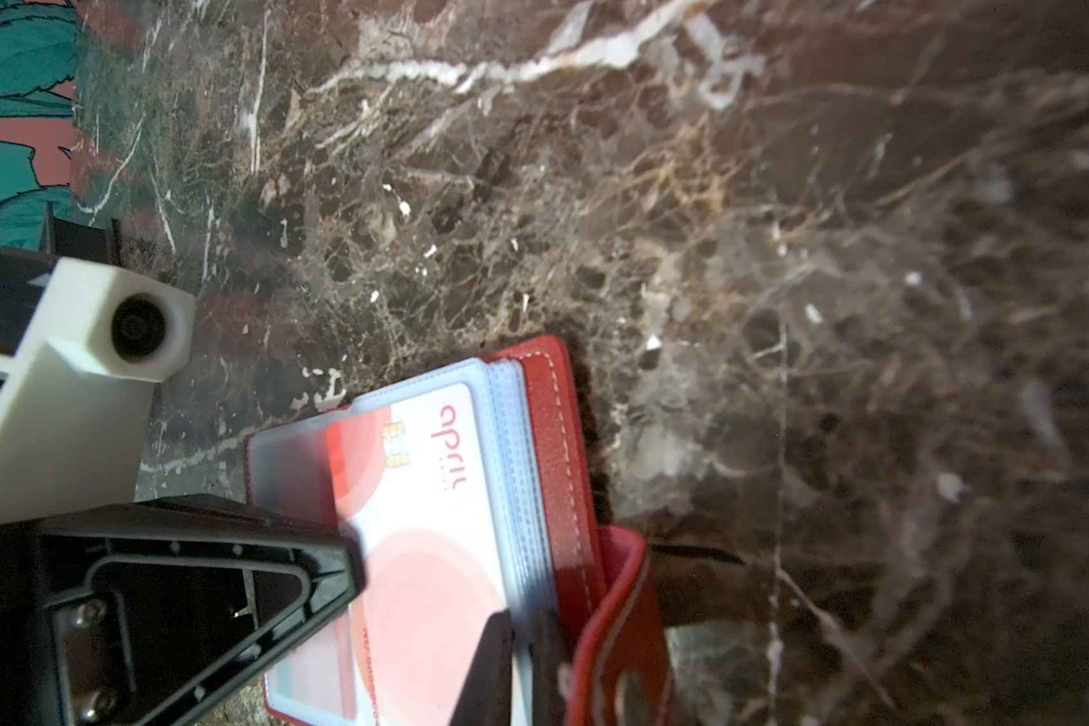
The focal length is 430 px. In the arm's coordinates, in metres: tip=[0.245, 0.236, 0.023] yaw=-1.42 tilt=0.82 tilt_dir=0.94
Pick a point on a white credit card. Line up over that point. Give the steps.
White credit card: at (435, 522)
Spot straight below the gripper: (544, 614)
Error right in the picture ≈ -0.024 m
Error up in the picture ≈ 0.020 m
Picture right, in the arm's axes = (cos(yaw), sin(yaw)) = (cos(-1.42), sin(-1.42)) = (0.150, -0.989)
Picture up, in the arm's axes = (-sin(yaw), cos(yaw)) = (0.989, 0.150)
Move = error right · picture right + error up · picture up = -0.024 · (0.150, -0.989) + 0.020 · (0.989, 0.150) = (0.016, 0.027) m
Goal = tip + move = (0.245, 0.236) + (0.016, 0.027) = (0.261, 0.263) m
Distance to move = √(0.016² + 0.027²) = 0.031 m
Lined up to begin with (within 0.02 m)? 0.031 ≥ 0.02, so no
